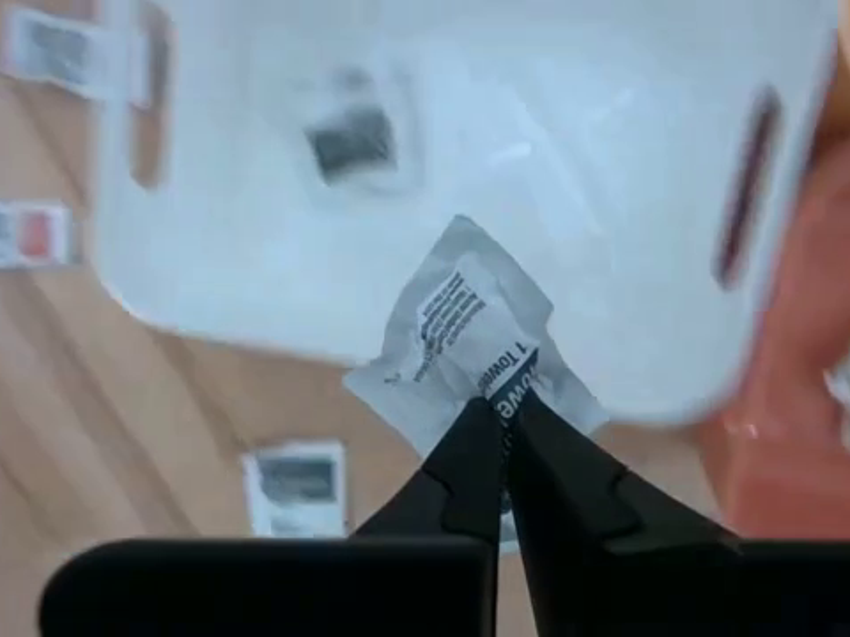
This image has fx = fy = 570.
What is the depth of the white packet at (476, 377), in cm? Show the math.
Actual size ≈ 3.8 cm
Endpoints: (413, 447), (548, 301)
Apparent size = sqrt((548 - 413)^2 + (447 - 301)^2) = 199 px
Distance from the camera = focal length * actual size / apparent size = 570 * 3.8 / 199 = 10.9 cm
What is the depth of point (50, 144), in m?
0.253
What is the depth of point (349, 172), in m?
0.235
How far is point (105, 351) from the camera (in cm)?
26.7
